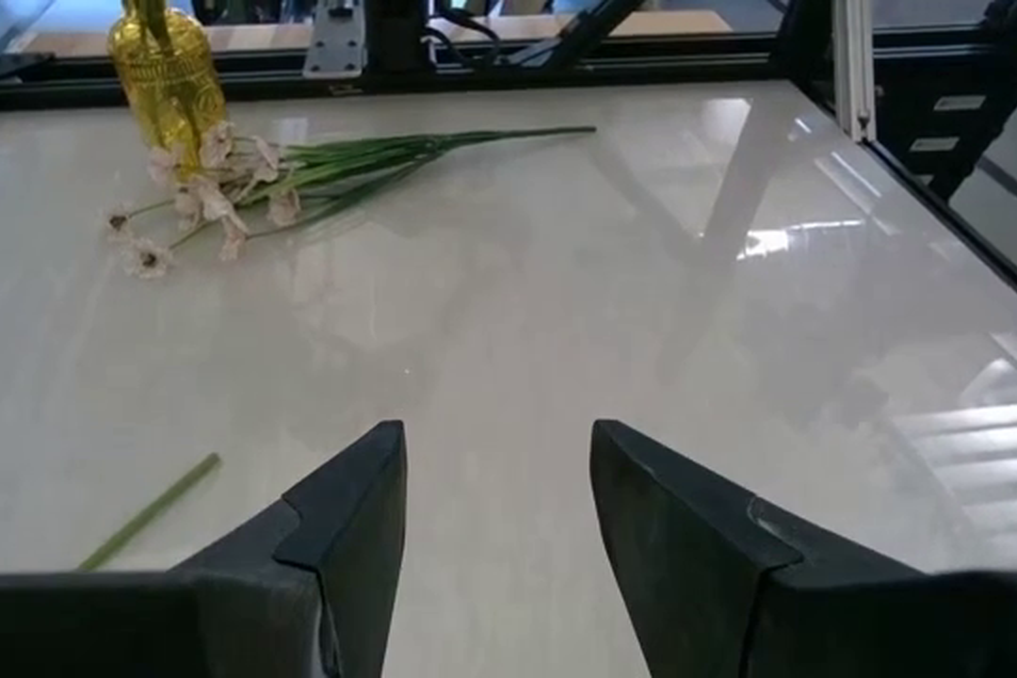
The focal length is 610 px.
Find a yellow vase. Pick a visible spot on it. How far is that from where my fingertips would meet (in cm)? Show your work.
Where the fingertips would meet: at (499, 451), depth ≈ 11.0 cm
Yellow vase: at (159, 48), depth ≈ 37.9 cm
Ahead = object depth - fingertip depth = 37.9 - 11.0 = 26.9 cm
Right of the fingertips ≈ -18.8 cm
Down from the fingertips ≈ -20.5 cm
Straight-line distance = √(ahead² + right² + down²) = √(26.9² + (-18.8)² + (-20.5)²) = 38.7 cm
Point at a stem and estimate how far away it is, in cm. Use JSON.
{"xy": [204, 468], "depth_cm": 28.3}
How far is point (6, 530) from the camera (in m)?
0.262
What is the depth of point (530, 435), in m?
0.296
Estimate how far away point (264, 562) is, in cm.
6.0
